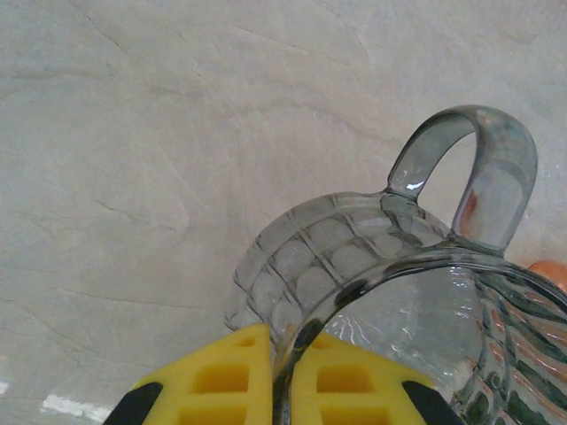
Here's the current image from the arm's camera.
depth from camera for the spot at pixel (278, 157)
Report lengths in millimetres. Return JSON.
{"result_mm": 258}
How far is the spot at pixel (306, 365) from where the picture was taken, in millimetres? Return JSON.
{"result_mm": 68}
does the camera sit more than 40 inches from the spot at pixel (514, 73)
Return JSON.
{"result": false}
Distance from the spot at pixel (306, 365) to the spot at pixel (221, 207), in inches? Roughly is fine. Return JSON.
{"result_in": 7}
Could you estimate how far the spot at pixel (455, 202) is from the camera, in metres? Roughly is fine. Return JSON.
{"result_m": 0.33}
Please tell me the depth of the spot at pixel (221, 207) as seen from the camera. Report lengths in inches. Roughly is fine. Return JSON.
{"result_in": 9}
